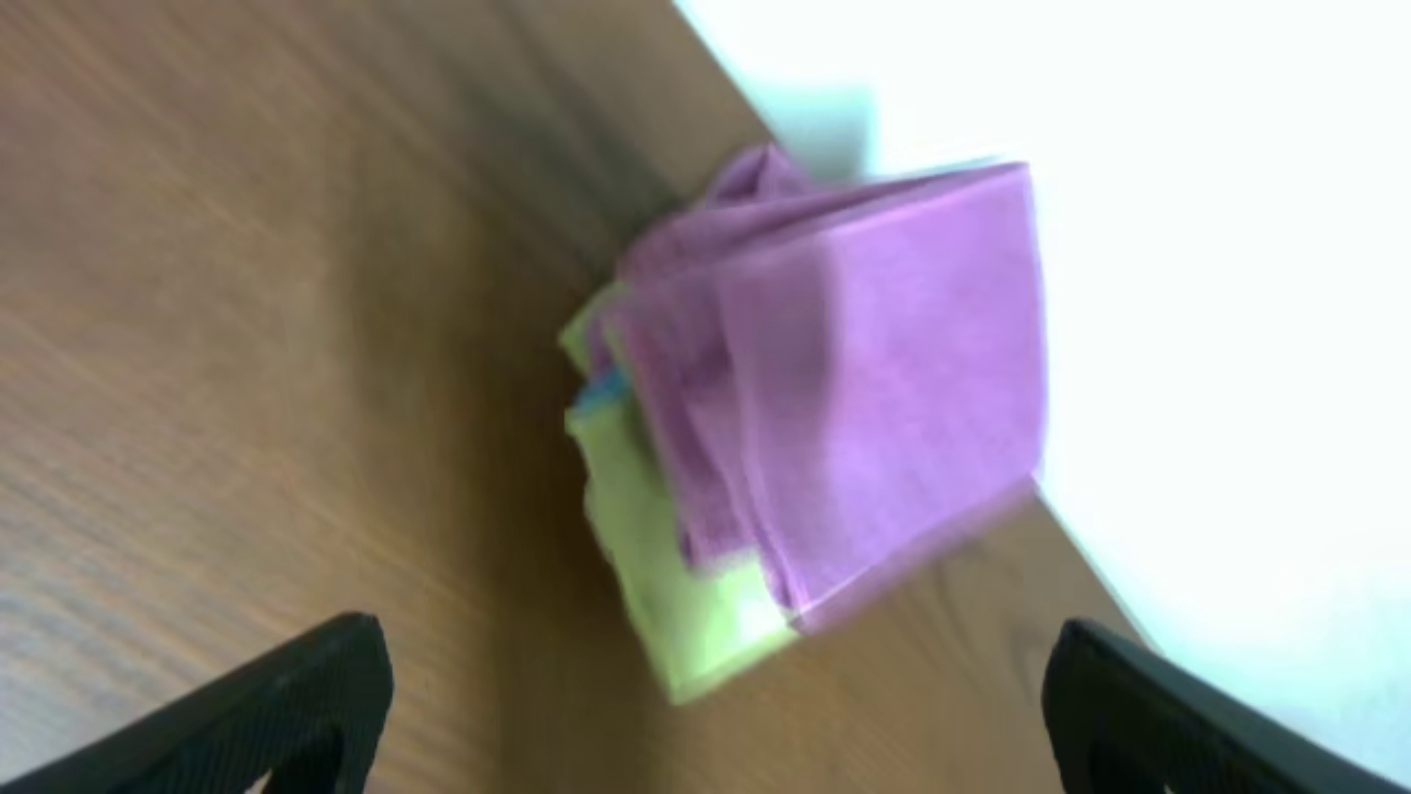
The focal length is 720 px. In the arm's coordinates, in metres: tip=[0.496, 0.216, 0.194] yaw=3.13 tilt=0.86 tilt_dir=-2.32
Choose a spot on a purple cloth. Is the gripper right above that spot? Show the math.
Purple cloth: at (825, 318)
Going straight down, the gripper lands at: (355, 551)
Gap right in the image ≈ 0.096 m
Gap up in the image ≈ 0.074 m
Image right, in the arm's axes = (cos(yaw), sin(yaw)) = (cos(3.13), sin(3.13)) = (-1.000, 0.012)
Image up, in the arm's axes = (-sin(yaw), cos(yaw)) = (-0.012, -1.000)
Move = gap right · image right + gap up · image up = 0.096 · (-1.000, 0.012) + 0.074 · (-0.012, -1.000) = (-0.097, -0.073) m
New position = tip + move = (0.496, 0.216) + (-0.097, -0.073) = (0.399, 0.143) m
Length of the move = √((-0.097)² + (-0.073)²) = 0.121 m
Lined up (within 0.02 m)? 0.121 ≥ 0.02, so no
